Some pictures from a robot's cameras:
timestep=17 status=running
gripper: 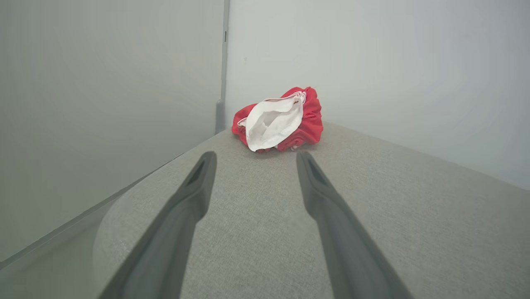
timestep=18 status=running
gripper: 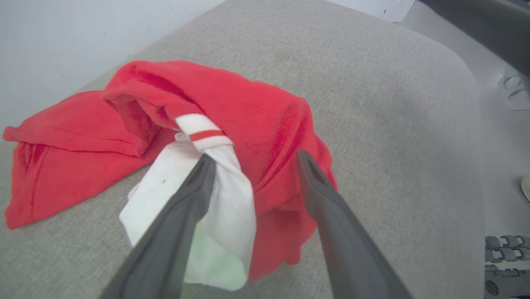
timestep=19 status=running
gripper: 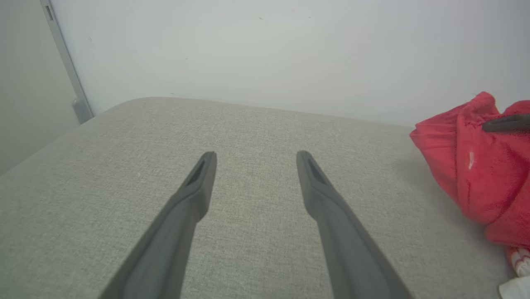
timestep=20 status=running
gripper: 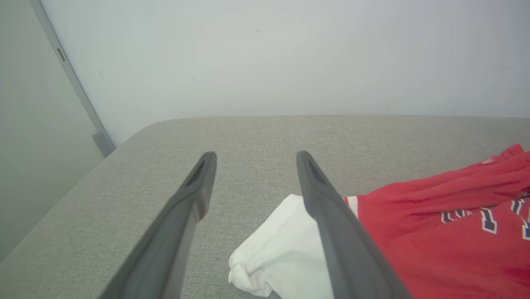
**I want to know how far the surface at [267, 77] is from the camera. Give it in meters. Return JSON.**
{"answer_m": 0.59}

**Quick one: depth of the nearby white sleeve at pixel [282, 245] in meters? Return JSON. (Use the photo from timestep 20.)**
{"answer_m": 0.20}

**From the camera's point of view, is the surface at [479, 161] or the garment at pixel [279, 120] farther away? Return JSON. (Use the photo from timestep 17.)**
{"answer": "surface at [479, 161]"}

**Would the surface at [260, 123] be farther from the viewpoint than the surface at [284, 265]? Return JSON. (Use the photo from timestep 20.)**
{"answer": true}

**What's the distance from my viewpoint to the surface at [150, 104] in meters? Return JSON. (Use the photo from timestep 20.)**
{"answer_m": 0.68}

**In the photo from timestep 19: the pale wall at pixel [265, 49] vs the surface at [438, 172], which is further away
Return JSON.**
{"answer": "pale wall at pixel [265, 49]"}

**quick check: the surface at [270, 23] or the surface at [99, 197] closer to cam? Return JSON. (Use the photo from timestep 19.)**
{"answer": "surface at [99, 197]"}

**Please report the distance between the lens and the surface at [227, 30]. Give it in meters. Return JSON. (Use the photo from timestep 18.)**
{"answer_m": 0.35}

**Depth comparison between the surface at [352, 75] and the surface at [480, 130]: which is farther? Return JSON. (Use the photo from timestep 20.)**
{"answer": "surface at [352, 75]"}

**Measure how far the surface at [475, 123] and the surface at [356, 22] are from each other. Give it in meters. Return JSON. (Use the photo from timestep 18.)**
{"answer_m": 0.28}

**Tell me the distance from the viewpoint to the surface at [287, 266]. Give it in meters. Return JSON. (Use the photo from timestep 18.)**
{"answer_m": 0.15}

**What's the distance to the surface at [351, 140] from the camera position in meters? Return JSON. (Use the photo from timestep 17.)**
{"answer_m": 0.45}

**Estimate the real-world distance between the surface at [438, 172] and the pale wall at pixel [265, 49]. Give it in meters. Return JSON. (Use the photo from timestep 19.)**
{"answer_m": 0.47}

